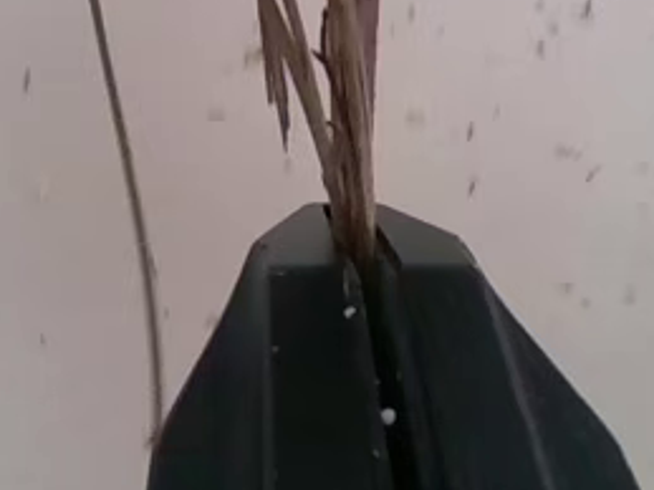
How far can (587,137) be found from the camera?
0.249 meters

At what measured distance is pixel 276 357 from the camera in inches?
2.90

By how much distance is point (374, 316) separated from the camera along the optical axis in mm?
81

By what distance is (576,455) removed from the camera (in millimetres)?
70

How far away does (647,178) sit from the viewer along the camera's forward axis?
0.818ft

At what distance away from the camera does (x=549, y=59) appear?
253 millimetres

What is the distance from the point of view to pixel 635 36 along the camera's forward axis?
0.854 ft

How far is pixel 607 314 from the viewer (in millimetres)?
237

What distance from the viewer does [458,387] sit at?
7.2 cm
